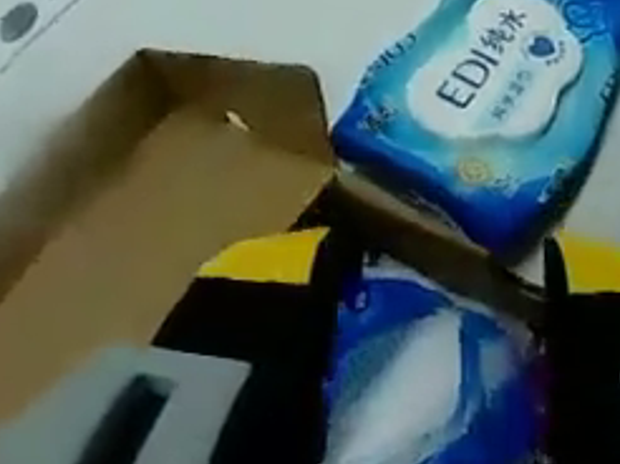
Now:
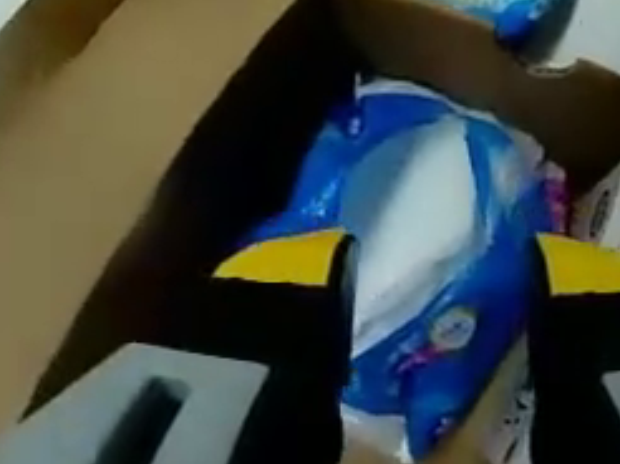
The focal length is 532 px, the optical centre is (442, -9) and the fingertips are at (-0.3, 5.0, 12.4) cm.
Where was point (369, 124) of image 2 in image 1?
[372, 305]
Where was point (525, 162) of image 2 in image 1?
[514, 350]
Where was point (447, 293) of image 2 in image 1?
out of view
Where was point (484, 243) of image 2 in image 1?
[463, 423]
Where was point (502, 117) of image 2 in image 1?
[497, 308]
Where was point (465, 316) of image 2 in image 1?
out of view
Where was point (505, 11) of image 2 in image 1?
[515, 193]
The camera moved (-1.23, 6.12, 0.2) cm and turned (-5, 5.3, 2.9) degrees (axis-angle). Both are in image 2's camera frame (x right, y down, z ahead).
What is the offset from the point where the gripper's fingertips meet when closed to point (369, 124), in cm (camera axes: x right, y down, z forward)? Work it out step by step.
In image 1: (372, 305)
Lens distortion: too large to triangulate
Depth by eye ≈ 18.8 cm
Right of the camera ≈ -2.7 cm
Down from the camera ≈ 4.9 cm
From the fingertips = (right, down, depth) - fingertips = (-2.7, 4.9, 18.8) - (-0.3, 5.0, 12.4) = (-2.4, -0.1, 6.4) cm
If I closed now, would that point be between the fingertips? no
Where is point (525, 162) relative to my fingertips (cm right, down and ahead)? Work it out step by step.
In image 1: (514, 350)
Lens distortion: too large to triangulate
Depth by eye ≈ 18.2 cm
Right of the camera ≈ 3.0 cm
Down from the camera ≈ 6.1 cm
From the fingertips = (right, down, depth) - fingertips = (3.0, 6.1, 18.2) - (-0.3, 5.0, 12.4) = (3.3, 1.1, 5.8) cm
If I closed now, would that point be between the fingertips? no
